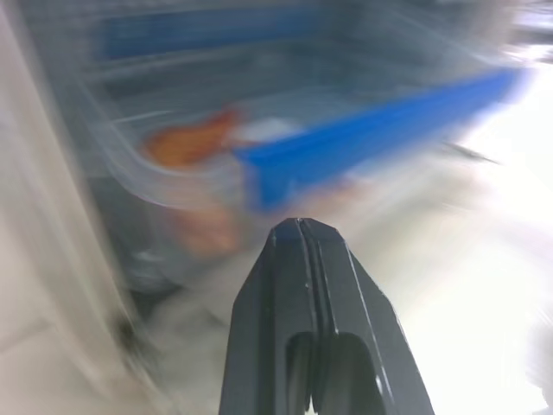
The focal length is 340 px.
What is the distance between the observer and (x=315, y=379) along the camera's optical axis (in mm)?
63

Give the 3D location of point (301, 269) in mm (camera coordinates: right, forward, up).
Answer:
(5, 69, -12)

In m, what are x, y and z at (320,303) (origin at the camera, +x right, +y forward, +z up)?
(0.008, 0.063, -0.017)

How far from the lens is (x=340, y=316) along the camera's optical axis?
0.060m

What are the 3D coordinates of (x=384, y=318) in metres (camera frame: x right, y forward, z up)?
(0.020, 0.063, -0.021)

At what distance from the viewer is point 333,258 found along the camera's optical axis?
0.072m

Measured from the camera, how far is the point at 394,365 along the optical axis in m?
0.057

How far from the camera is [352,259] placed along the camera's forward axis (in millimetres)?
74

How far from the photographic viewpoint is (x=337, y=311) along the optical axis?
0.061m

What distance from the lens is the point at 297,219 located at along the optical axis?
88 millimetres

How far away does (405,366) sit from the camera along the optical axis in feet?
0.190

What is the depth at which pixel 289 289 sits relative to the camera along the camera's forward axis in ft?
0.214
